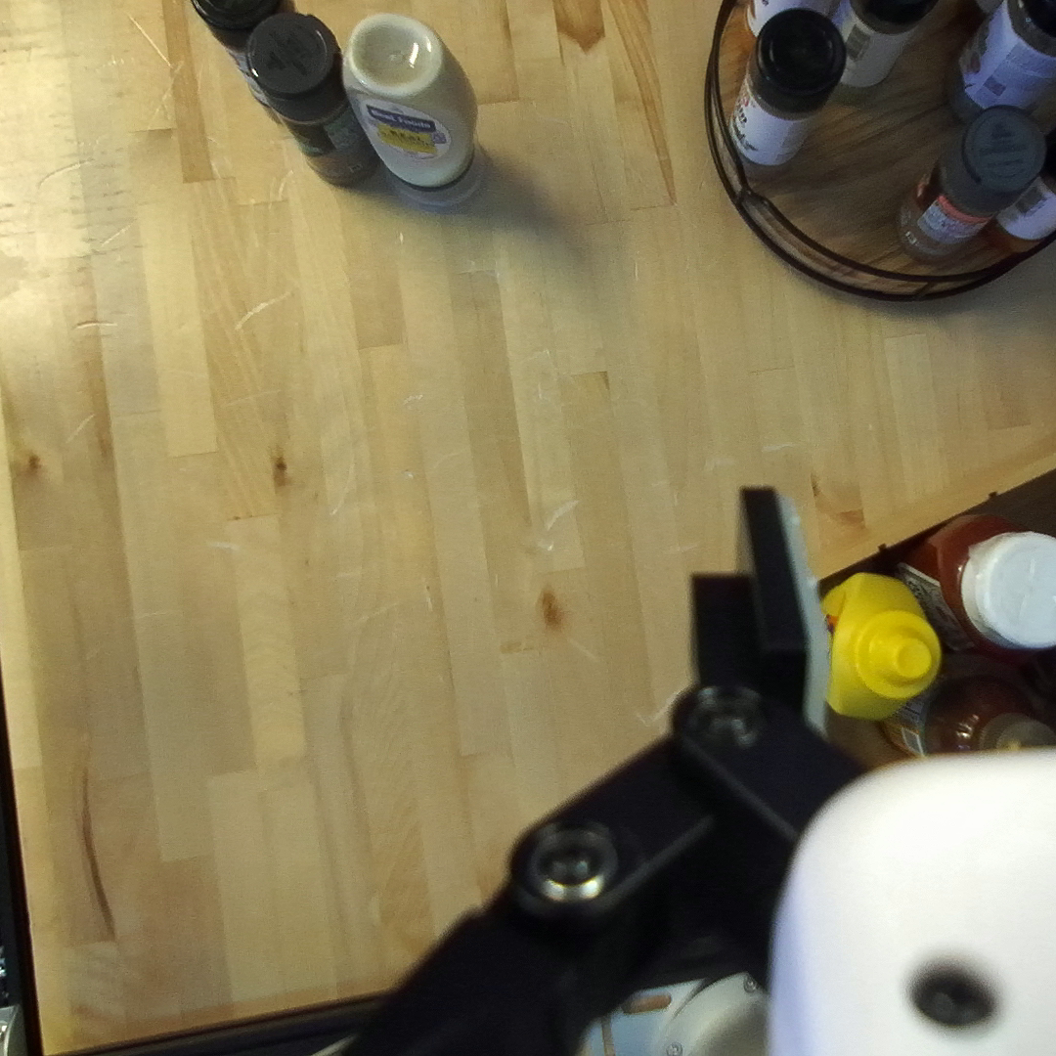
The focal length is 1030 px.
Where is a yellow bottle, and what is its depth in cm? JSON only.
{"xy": [883, 669], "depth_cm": 45.6}
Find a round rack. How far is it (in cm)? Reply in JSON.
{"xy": [817, 203], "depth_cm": 59.7}
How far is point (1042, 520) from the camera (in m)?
0.60
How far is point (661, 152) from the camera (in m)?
0.62
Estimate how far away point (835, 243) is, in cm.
59.8
